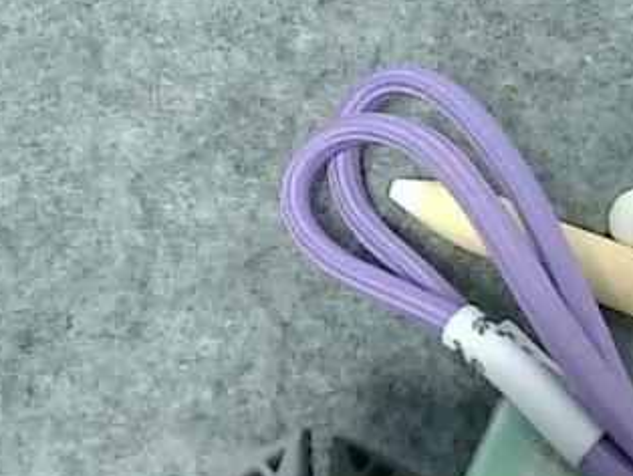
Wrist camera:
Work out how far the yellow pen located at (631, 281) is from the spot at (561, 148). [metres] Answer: Estimated: 0.031 metres.
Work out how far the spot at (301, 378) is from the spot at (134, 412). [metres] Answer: Estimated: 0.030 metres.
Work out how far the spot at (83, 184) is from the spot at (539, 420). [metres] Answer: Estimated: 0.097 metres.
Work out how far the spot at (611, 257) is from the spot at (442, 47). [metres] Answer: Estimated: 0.055 metres.
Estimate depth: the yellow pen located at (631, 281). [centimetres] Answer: Somewhere near 15.5 centimetres.
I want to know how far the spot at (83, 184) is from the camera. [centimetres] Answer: 17.9 centimetres, roughly.
